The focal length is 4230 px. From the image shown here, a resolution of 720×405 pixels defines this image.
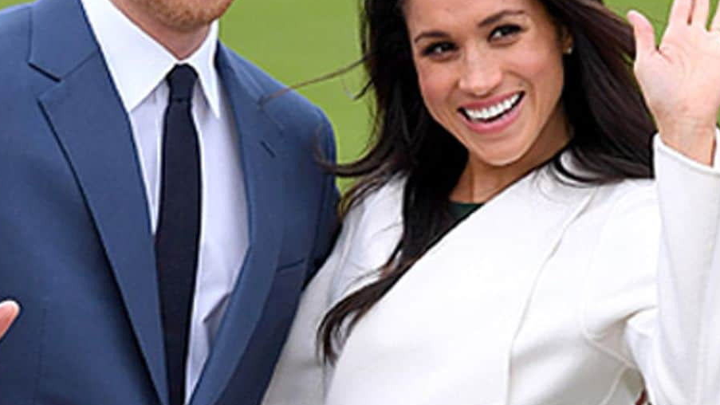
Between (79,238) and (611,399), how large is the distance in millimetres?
866

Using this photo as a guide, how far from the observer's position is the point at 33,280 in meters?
5.41

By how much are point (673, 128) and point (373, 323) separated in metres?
0.89

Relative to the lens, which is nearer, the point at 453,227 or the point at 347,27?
the point at 453,227

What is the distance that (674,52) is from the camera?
532 cm

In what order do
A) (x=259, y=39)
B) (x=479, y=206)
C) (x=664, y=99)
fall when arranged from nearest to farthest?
(x=664, y=99)
(x=479, y=206)
(x=259, y=39)

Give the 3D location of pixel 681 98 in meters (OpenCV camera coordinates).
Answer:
(0.39, -0.13, 5.19)

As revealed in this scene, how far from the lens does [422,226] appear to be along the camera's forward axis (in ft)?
20.2

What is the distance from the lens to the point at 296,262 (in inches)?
237

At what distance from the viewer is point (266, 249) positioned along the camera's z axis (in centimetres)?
579

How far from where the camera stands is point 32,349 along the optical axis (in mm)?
5440

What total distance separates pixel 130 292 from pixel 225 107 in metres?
0.57

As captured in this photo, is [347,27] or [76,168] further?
[347,27]

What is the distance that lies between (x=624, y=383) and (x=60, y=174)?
94 cm

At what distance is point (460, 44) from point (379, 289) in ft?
1.21

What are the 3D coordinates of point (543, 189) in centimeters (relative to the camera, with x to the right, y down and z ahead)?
(26, -2, 600)

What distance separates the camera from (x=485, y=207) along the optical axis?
19.7 feet

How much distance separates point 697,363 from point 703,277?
12 cm

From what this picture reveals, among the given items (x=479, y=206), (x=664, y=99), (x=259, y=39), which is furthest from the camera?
(x=259, y=39)

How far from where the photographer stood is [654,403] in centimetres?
545

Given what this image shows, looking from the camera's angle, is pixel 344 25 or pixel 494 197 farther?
pixel 344 25

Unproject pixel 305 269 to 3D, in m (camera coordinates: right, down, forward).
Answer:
(-0.08, 0.10, 6.13)

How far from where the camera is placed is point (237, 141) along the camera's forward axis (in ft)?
19.4
